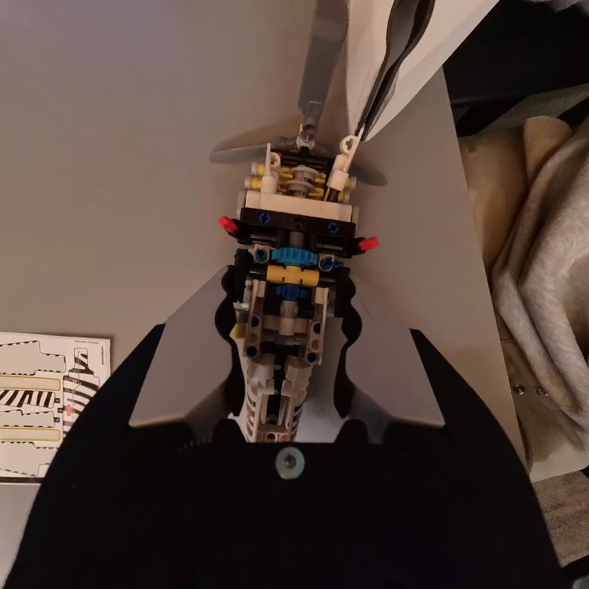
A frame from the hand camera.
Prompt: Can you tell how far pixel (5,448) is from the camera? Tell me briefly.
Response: 16.7 cm.

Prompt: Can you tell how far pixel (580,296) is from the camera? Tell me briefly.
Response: 19.6 cm.

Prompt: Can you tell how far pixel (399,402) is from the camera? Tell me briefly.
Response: 6.6 cm.

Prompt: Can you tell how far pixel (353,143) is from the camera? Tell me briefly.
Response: 11.3 cm.

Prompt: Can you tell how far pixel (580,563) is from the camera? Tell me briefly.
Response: 26.4 cm.

